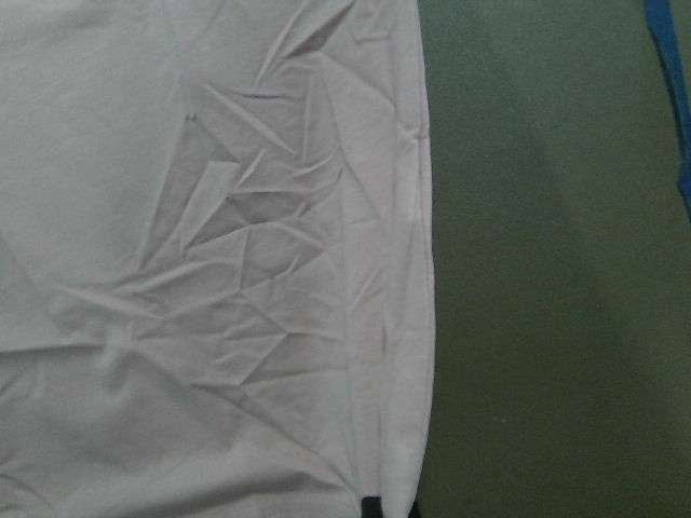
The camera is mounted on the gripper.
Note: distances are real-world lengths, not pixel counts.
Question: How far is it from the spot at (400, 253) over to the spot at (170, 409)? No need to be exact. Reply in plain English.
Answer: roughly 124 millimeters

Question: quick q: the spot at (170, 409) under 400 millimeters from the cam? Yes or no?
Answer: yes

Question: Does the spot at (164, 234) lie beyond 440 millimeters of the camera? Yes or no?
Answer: no

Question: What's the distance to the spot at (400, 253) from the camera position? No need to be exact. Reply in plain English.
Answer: The depth is 201 millimeters.

